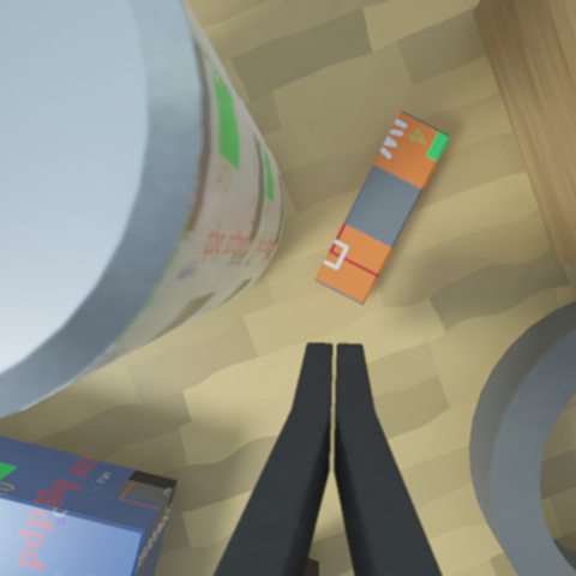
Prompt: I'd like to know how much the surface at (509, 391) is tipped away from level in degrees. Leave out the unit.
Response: 89

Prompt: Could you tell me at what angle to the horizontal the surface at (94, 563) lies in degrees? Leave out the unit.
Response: 0

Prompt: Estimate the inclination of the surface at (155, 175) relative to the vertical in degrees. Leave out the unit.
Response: 45

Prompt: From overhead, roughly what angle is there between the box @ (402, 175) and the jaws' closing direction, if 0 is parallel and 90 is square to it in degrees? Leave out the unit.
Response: 64

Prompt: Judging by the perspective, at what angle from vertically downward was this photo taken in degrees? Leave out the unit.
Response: 6

